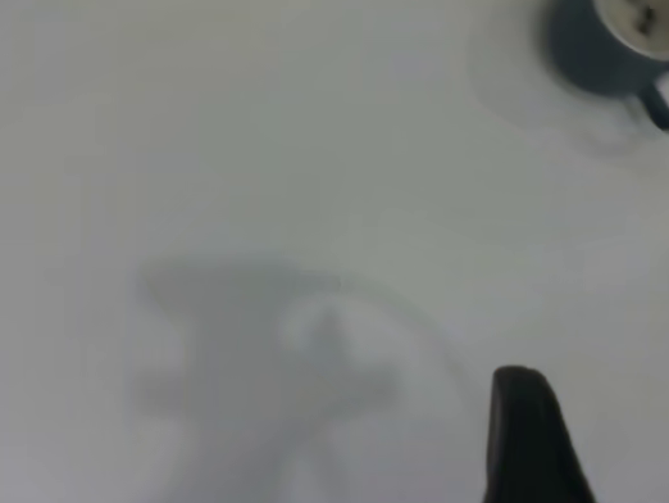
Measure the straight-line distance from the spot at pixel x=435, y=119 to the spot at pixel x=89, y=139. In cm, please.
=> 23.5
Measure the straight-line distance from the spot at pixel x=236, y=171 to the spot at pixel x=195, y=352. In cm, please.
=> 12.5
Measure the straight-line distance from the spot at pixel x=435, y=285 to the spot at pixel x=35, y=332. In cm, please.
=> 26.7
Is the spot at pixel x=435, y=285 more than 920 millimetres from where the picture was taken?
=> nope
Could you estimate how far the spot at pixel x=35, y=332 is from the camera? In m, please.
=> 0.527
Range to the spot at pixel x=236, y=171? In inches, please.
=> 21.2
